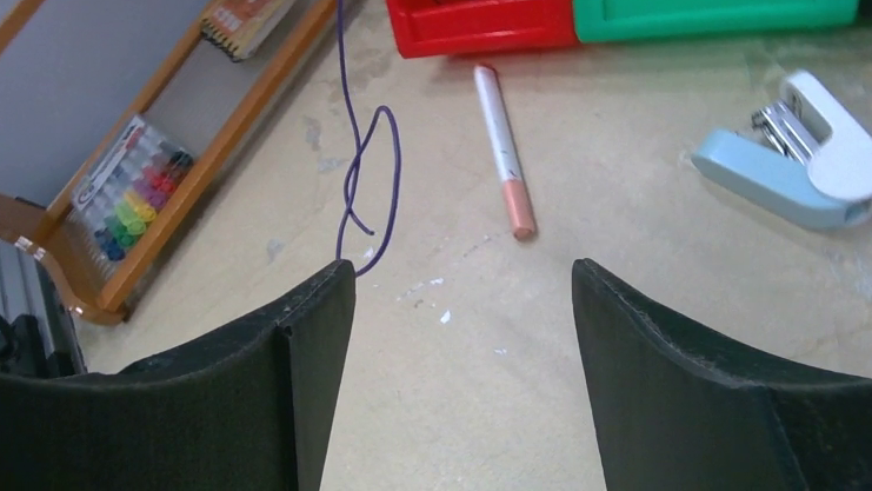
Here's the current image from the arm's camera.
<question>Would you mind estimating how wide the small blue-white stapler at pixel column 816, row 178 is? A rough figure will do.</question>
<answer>about 6cm</answer>
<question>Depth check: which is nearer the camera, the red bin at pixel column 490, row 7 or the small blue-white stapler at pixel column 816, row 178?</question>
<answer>the small blue-white stapler</answer>
